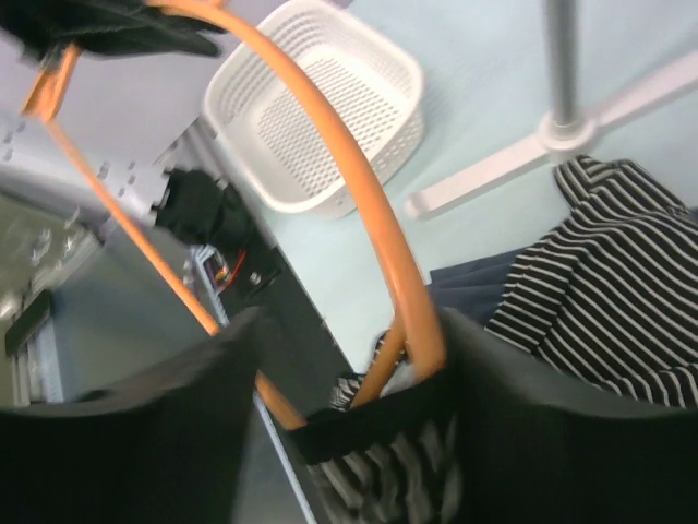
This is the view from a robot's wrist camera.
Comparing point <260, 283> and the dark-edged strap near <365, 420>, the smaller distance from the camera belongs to the dark-edged strap near <365, 420>.
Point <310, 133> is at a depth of 64 centimeters.
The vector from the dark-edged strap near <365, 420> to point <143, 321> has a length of 67 centimeters.
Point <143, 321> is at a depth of 68 centimeters.
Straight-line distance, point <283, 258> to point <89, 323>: 41 centimeters.
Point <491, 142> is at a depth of 50 centimeters.
